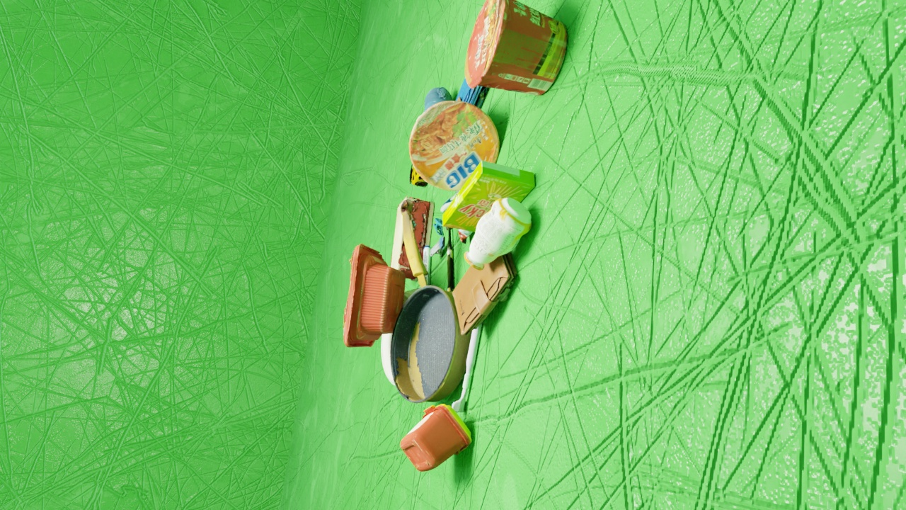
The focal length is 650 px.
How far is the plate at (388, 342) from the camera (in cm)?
126.7
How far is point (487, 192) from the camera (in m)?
0.96
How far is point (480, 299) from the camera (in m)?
0.96
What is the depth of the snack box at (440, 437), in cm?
97.9
